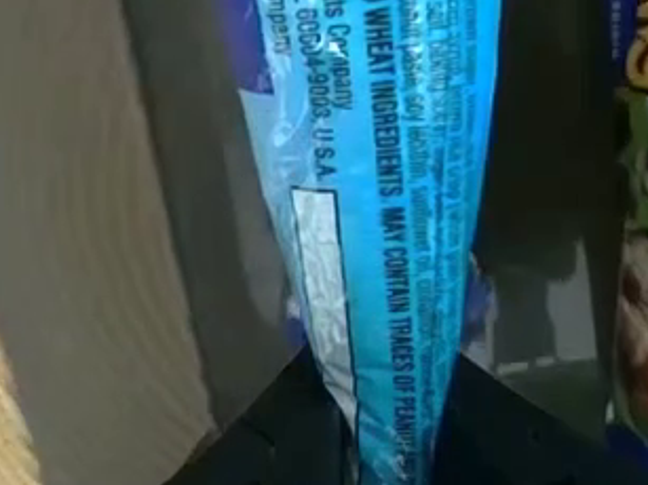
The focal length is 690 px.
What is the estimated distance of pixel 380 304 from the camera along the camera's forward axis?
7.3 centimetres

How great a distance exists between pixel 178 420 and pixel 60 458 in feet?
0.142

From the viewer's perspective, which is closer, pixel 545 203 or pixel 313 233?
pixel 313 233

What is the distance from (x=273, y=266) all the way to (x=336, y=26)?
9.9cm

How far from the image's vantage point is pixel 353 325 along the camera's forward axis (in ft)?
0.242

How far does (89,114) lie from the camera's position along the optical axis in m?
0.153

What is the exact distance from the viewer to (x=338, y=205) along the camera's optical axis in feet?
0.224

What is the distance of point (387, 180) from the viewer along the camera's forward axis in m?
0.067

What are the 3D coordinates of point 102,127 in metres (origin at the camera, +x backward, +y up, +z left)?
(-0.154, 0.026, 0.050)

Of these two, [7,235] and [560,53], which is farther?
[7,235]

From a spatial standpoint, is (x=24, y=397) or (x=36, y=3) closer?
(x=36, y=3)

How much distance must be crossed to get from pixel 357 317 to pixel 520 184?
0.257ft

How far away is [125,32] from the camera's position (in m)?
0.147

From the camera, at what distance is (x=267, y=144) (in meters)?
0.068

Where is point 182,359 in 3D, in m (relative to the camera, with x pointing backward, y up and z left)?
(-0.167, -0.029, 0.034)

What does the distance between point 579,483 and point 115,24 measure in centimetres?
12.9

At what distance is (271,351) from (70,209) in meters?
0.058

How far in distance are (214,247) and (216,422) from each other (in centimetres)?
4.5

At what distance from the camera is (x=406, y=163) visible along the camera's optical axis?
0.066 meters

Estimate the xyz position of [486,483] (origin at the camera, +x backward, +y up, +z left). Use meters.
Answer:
(-0.068, -0.024, -0.016)

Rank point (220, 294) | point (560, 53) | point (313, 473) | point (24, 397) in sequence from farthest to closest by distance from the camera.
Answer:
point (24, 397) → point (220, 294) → point (560, 53) → point (313, 473)

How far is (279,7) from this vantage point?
61 millimetres

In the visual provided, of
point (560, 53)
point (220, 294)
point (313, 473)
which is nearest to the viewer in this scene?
point (313, 473)
